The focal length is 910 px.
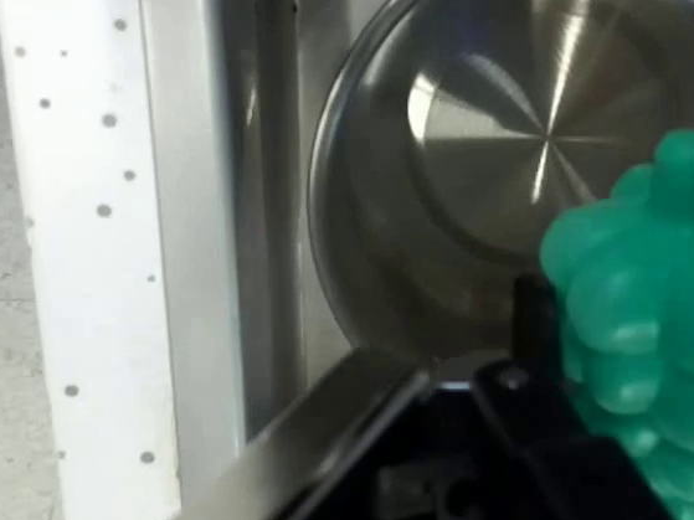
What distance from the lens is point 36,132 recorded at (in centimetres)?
19.4

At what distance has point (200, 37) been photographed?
0.608 ft

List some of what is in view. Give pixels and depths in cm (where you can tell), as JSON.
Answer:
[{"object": "shiny silver pot", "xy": [510, 92]}, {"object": "bright green lumpy grapes", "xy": [682, 302], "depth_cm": 13.2}]

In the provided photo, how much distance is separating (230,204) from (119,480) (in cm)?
7.4

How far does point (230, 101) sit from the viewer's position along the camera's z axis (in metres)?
0.190

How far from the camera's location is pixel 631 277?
0.135 meters

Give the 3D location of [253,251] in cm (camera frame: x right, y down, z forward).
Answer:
(-2.0, -0.2, 21.2)

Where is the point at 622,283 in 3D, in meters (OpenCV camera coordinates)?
(0.042, 0.004, 0.135)

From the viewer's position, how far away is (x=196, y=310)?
0.206 metres

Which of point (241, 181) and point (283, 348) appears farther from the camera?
point (283, 348)

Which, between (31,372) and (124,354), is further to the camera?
(31,372)

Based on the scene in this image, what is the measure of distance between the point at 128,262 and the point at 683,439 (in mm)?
123

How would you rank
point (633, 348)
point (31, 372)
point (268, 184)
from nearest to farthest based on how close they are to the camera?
1. point (633, 348)
2. point (268, 184)
3. point (31, 372)

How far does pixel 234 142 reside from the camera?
0.637 feet

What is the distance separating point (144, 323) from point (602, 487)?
142 mm

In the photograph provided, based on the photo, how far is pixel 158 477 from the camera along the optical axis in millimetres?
224

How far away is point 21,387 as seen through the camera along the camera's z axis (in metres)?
0.876

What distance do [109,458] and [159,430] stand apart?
0.014 meters
